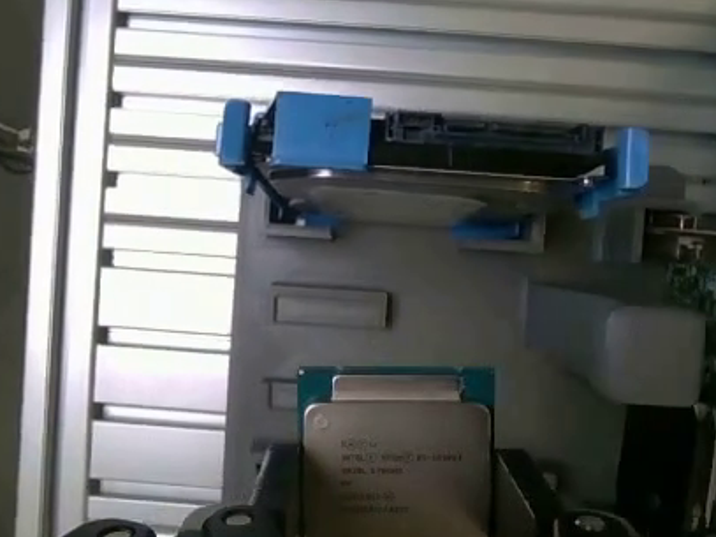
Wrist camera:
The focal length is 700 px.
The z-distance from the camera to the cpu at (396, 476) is 137 millimeters.
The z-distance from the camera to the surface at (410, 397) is 141 millimeters.
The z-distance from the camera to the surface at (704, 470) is 272 millimeters.
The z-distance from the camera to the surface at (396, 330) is 344 millimeters.
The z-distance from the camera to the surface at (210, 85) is 347 millimeters.
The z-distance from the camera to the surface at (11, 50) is 1119 millimeters.
